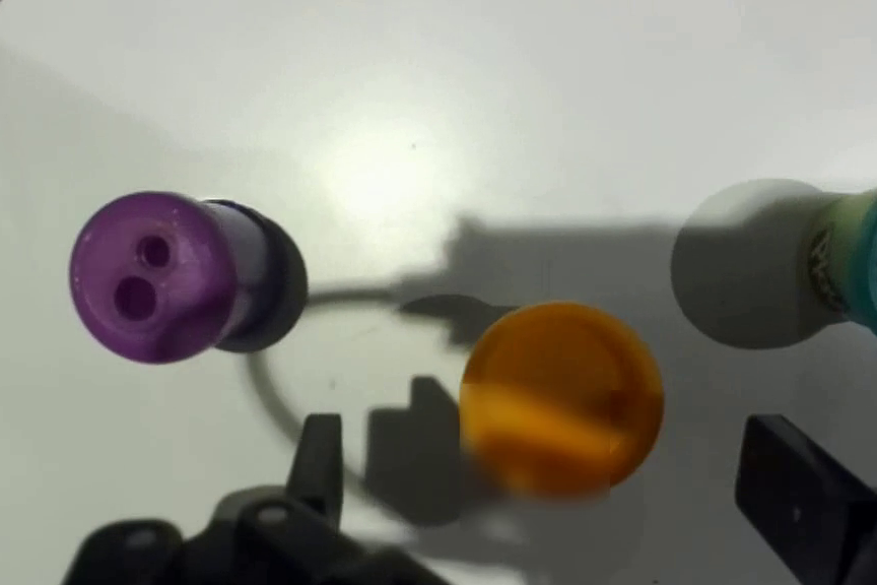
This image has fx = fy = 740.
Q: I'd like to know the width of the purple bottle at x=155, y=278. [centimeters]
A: Approx. 4.2 cm.
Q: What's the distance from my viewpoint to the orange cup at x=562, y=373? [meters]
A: Approx. 0.189 m.
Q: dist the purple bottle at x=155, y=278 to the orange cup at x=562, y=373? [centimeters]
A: Approx. 10.6 cm.
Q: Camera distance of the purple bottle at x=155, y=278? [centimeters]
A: Approx. 19.1 cm.
